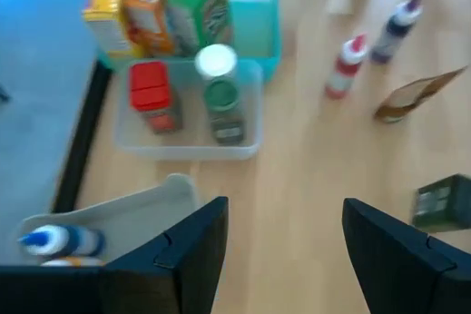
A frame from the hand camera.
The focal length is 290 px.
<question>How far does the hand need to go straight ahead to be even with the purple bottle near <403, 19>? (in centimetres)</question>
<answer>33.6</answer>
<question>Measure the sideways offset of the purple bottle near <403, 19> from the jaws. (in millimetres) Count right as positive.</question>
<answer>184</answer>
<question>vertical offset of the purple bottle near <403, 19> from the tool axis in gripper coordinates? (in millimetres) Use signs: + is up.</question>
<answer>98</answer>
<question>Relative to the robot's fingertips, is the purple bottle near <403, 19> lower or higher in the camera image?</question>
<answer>higher</answer>
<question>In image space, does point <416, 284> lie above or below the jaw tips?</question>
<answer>below</answer>
